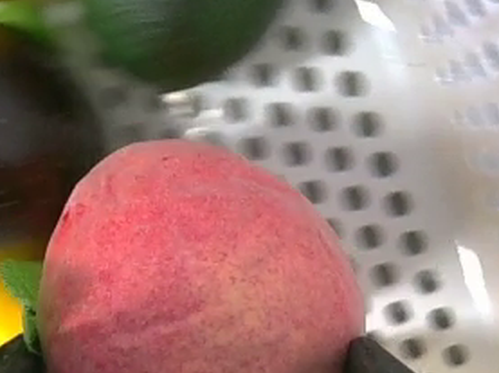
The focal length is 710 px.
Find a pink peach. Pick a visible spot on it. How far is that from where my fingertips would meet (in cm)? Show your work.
Where the fingertips would meet: at (193, 352), depth ≈ 14.9 cm
Pink peach: at (197, 285), depth ≈ 12.5 cm
Ahead = object depth - fingertip depth = 12.5 - 14.9 = -2.4 cm
Right of the fingertips ≈ 0.1 cm
Down from the fingertips ≈ -1.5 cm
Distance = √(ahead² + right² + down²) = √((-2.4)² + 0.1² + (-1.5)²) = 2.8 cm
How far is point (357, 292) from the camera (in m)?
0.141
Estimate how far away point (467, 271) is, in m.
0.199
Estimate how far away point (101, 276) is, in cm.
12.8
